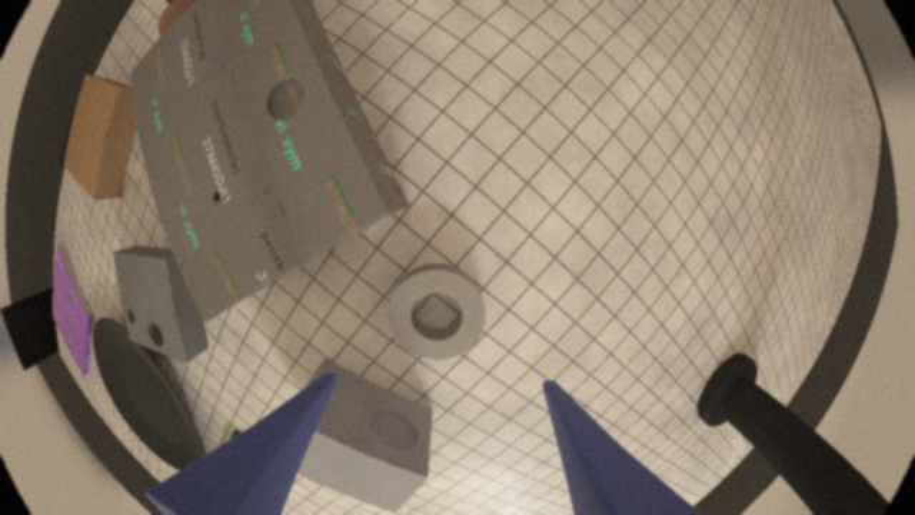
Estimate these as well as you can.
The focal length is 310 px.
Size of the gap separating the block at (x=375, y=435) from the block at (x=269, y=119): 7 centimetres
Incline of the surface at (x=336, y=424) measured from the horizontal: 90°
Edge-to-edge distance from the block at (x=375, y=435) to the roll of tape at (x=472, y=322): 5 centimetres
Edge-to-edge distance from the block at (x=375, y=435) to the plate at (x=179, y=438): 16 centimetres
